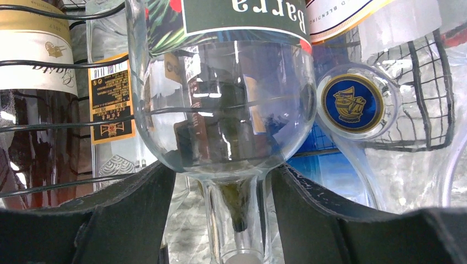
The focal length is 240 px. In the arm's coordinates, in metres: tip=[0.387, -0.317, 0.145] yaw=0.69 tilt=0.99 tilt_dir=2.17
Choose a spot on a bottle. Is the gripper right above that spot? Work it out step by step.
Bottle: at (39, 152)
Where the gripper would land: (223, 161)
Offset right in the picture ~ -0.153 m
Offset up in the picture ~ 0.005 m
Picture right, in the arm's axes = (cos(yaw), sin(yaw)) = (cos(0.69), sin(0.69)) = (0.771, 0.637)
Picture up, in the arm's axes = (-sin(yaw), cos(yaw)) = (-0.637, 0.771)
Move = offset right * picture right + offset up * picture up = -0.153 * (0.771, 0.637) + 0.005 * (-0.637, 0.771) = (-0.121, -0.094) m
Goal = tip + move = (0.387, -0.317) + (-0.121, -0.094) = (0.266, -0.411) m
Distance to move = sqrt((-0.121)**2 + (-0.094)**2) = 0.153 m
Lined up (within 0.02 m)? 0.153 >= 0.02, so no
